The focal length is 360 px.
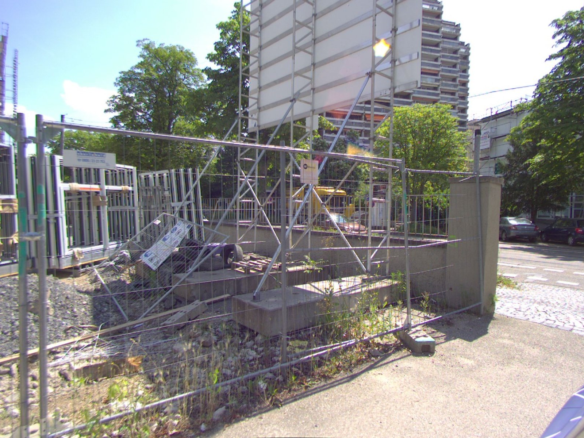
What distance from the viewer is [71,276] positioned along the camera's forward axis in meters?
7.81

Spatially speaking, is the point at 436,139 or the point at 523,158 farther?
the point at 436,139

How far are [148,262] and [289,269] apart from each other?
2614 millimetres

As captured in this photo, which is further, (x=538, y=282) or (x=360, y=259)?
(x=538, y=282)

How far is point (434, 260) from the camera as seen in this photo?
5.84 metres

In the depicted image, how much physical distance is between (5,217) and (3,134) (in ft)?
217

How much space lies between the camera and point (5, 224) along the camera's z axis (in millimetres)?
6737

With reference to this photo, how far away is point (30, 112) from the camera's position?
2.14 metres

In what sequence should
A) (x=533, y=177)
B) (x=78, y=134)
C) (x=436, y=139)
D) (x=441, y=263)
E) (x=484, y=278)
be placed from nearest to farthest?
(x=441, y=263), (x=484, y=278), (x=533, y=177), (x=436, y=139), (x=78, y=134)

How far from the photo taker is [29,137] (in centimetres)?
210

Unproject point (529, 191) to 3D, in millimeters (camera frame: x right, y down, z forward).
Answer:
(16734, -1864, 25419)

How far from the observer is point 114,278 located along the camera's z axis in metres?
6.78

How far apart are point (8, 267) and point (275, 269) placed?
4738mm

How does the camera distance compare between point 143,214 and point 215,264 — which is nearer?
point 215,264

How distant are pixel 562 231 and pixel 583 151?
4.93m

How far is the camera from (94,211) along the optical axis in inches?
348

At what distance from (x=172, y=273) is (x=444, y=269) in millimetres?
4734

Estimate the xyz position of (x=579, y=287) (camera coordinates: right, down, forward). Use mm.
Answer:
(6960, 1583, 8742)

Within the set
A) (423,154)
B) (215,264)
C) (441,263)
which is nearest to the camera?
(441,263)

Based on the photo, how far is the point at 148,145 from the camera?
24689mm

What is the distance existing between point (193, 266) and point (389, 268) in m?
3.52

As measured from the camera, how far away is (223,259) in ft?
22.6

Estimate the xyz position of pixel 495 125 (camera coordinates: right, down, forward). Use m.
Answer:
(21.61, -9.50, 38.17)
